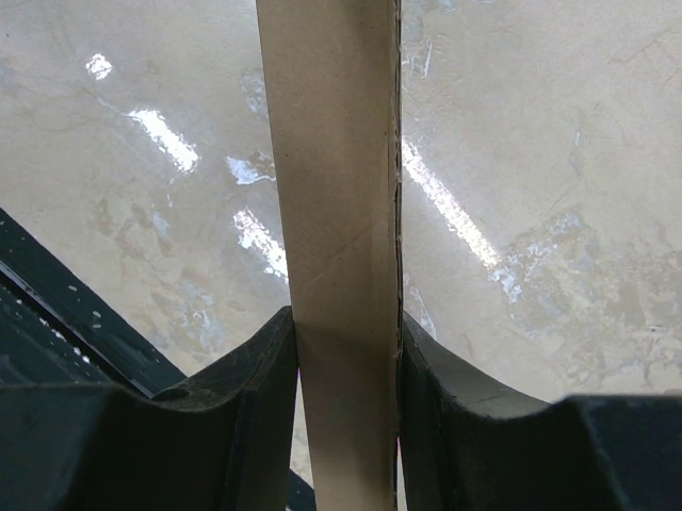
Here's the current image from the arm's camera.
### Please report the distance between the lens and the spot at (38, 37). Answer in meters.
0.258 m.

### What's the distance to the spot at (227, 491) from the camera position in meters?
0.066 m.

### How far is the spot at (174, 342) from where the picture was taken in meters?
0.309 m.

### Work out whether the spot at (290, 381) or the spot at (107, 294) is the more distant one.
The spot at (107, 294).

